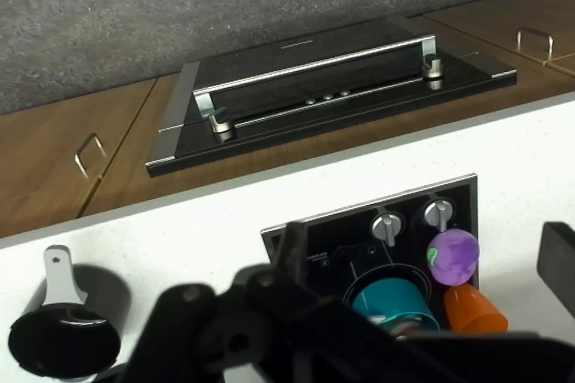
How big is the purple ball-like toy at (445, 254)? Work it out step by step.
Actual size ~ 6.7 cm
Edge pixels: (427, 248), (476, 265)
Apparent size = sqrt((476 - 427)**2 + (265 - 248)**2) = 52 px
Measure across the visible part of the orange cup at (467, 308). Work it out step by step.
Actual size ~ 7.3 cm
Edge pixels: (446, 309), (495, 307)
Apparent size = sqrt((495 - 446)**2 + (309 - 307)**2) = 49 px
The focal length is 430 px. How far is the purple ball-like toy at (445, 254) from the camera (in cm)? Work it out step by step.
Distance = focal length * actual size / apparent size = 430 * 6.7 / 52 = 55.4 cm
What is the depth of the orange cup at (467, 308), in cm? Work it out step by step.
Distance = focal length * actual size / apparent size = 430 * 7.3 / 49 = 64.1 cm
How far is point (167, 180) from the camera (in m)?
0.636
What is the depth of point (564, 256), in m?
0.141
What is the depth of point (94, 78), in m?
1.269
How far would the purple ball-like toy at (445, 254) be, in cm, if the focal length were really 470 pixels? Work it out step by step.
Distance = focal length * actual size / apparent size = 470 * 6.7 / 52 = 60.6 cm
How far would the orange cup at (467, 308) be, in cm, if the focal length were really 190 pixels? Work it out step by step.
Distance = focal length * actual size / apparent size = 190 * 7.3 / 49 = 28.3 cm
